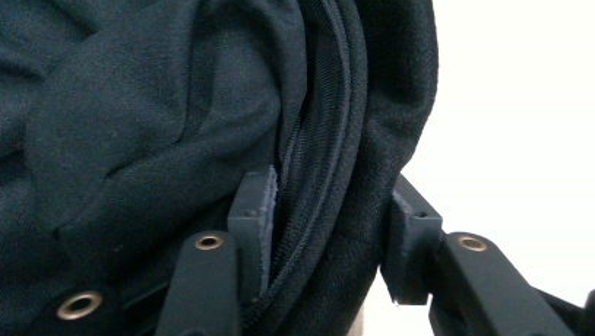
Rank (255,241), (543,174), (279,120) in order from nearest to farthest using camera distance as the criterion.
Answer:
1. (255,241)
2. (279,120)
3. (543,174)

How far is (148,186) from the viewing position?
0.079 metres

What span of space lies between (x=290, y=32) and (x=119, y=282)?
8.4cm

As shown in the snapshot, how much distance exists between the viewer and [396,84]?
0.252ft

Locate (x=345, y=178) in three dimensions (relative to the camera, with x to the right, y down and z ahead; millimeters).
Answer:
(12, 3, 77)

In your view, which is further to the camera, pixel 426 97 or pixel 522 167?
pixel 522 167

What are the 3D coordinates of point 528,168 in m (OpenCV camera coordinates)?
(0.098, 0.000, 0.135)

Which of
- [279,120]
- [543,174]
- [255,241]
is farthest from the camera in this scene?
[543,174]

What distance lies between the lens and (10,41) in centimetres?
8.7

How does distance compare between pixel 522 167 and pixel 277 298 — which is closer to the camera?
pixel 277 298

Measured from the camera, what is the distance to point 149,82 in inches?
3.35

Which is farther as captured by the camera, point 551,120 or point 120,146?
point 551,120

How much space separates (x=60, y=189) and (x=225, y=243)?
0.161 ft

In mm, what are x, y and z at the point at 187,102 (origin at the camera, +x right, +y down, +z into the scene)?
(-31, -18, 88)

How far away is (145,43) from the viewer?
0.271ft

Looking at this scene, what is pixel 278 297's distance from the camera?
7.4cm

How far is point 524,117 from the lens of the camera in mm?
140

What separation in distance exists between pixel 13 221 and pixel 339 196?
3.67 inches

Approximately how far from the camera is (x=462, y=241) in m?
0.068

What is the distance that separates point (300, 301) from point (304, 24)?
71 millimetres

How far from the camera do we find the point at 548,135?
0.138m
